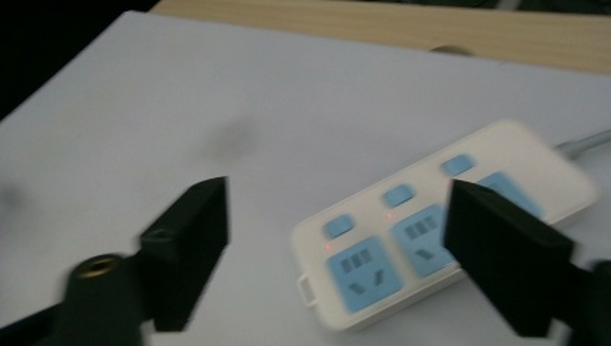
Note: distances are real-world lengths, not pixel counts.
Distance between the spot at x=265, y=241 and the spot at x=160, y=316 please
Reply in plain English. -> distance from the spot at x=265, y=241 to the spot at x=160, y=316 is roughly 0.171 m
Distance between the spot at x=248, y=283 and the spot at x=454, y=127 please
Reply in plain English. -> distance from the spot at x=248, y=283 to the spot at x=454, y=127 is roughly 0.194 m
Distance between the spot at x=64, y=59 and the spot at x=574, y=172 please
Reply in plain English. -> distance from the spot at x=64, y=59 to the spot at x=574, y=172 is roughly 0.734 m
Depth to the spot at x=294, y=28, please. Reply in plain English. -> The spot at x=294, y=28 lies at roughly 0.424 m from the camera.
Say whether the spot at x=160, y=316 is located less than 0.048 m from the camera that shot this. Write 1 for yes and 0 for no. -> 0
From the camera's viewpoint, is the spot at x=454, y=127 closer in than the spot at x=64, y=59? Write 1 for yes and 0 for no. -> 1
